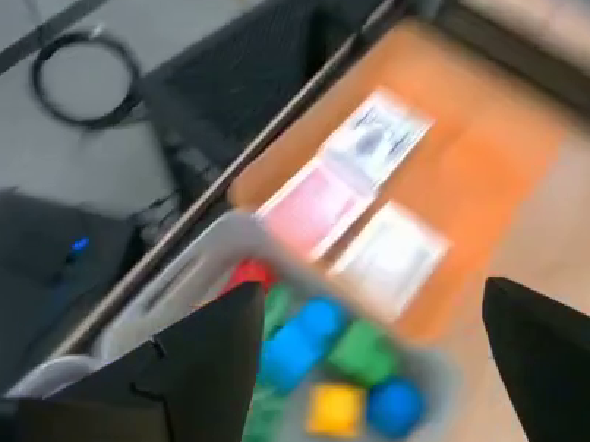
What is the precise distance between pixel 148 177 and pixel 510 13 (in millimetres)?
1028

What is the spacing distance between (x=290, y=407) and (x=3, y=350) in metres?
0.541

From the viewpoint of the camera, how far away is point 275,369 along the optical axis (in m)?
0.322

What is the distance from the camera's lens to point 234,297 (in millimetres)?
96

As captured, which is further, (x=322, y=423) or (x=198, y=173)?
(x=198, y=173)

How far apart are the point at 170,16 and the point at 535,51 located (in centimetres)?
144.2

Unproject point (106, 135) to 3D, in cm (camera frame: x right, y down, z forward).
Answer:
(-53.6, -24.5, 138.3)

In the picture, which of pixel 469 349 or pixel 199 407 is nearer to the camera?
pixel 199 407

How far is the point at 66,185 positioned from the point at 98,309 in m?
1.070

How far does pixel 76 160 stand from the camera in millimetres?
1345

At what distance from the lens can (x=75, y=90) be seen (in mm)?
1433

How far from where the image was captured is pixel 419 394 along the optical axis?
1.032 feet

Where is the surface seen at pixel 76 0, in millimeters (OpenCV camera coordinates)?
(-748, -759, 1658)

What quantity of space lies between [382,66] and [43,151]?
118.0cm

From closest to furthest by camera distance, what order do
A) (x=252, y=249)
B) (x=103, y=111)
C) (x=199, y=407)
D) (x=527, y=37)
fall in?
1. (x=199, y=407)
2. (x=252, y=249)
3. (x=527, y=37)
4. (x=103, y=111)

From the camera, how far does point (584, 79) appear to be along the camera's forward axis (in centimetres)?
50.4

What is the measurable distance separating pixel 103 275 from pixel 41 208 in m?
0.158

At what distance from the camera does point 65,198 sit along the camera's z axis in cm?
129.4

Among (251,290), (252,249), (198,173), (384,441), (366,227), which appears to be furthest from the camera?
(198,173)

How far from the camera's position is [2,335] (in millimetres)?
695

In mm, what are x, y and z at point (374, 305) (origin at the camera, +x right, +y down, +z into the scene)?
(63, 66, 373)

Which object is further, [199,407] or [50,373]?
[50,373]

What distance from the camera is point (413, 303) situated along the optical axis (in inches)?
15.30
